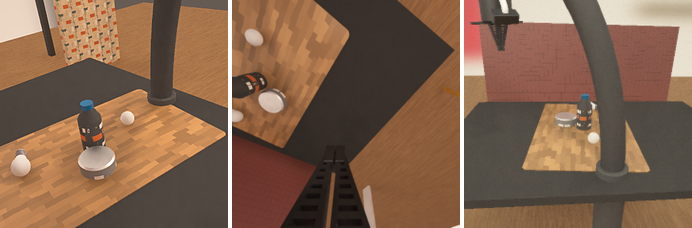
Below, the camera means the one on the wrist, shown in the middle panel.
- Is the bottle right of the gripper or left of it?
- left
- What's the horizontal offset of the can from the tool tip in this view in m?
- 0.241 m left
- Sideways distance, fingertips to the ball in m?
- 0.232 m left
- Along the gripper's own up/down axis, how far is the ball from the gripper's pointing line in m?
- 0.111 m up
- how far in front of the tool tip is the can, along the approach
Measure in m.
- around 0.282 m
